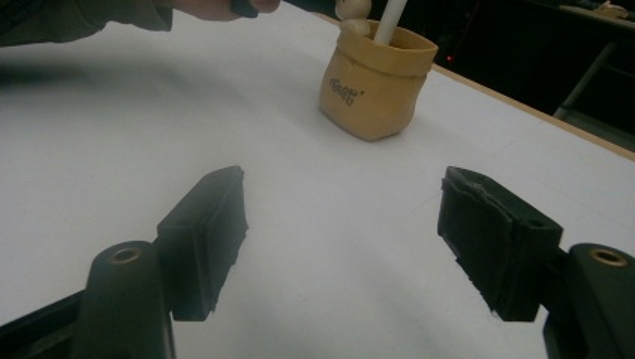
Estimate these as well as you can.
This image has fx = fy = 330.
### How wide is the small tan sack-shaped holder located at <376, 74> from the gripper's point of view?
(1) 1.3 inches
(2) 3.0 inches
2

